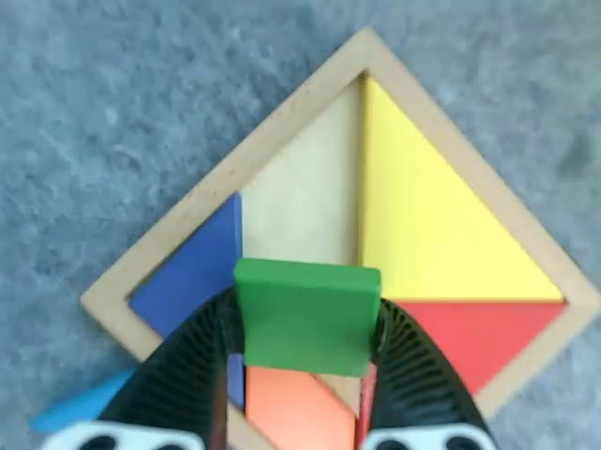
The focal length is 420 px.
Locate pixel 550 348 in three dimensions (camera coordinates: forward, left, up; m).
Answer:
(0.142, -0.080, -0.041)

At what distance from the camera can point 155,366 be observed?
0.09m

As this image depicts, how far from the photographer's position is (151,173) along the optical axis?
13.4cm

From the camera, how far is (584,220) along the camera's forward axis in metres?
0.15

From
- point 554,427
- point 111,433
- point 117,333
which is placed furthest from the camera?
point 554,427

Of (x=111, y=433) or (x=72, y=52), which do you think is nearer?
(x=111, y=433)

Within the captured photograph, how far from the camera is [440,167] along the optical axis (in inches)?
5.27

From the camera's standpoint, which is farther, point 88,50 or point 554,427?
point 554,427

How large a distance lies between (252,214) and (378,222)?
4.0 cm

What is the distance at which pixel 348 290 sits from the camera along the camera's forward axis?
0.10 m

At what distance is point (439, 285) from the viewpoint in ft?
0.45

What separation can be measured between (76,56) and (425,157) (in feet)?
0.37

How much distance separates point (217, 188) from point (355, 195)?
0.145ft

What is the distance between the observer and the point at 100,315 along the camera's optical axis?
0.13 m

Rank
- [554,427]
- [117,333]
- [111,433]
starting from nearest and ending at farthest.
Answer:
[111,433] → [117,333] → [554,427]

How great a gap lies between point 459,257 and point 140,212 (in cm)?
10.3

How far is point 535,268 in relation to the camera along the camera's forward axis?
0.457 ft

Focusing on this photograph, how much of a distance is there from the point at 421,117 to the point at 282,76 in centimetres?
4.6

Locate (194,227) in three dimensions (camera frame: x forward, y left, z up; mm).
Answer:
(128, 35, -1)

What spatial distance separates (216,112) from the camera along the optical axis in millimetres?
134

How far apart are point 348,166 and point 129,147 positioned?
6.9 cm

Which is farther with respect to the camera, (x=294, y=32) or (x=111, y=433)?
(x=294, y=32)

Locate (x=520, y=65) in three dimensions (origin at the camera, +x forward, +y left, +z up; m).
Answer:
(0.142, -0.070, 0.054)
